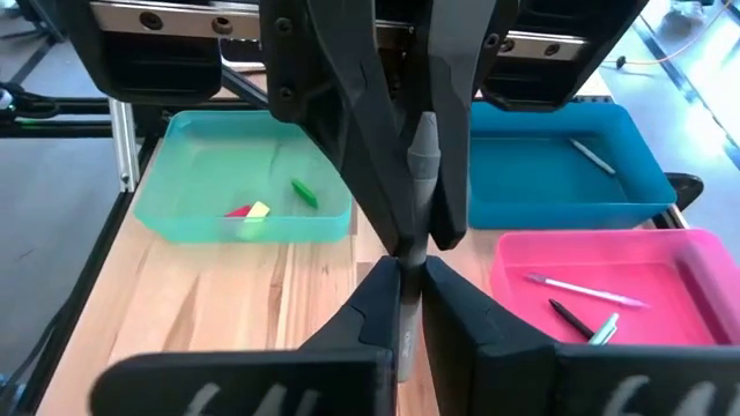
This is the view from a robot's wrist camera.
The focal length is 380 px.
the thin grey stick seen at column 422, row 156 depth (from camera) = 0.10 m
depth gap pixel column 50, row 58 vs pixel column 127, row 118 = 1.59 m
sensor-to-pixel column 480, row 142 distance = 0.59 m
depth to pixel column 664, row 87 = 2.16 m
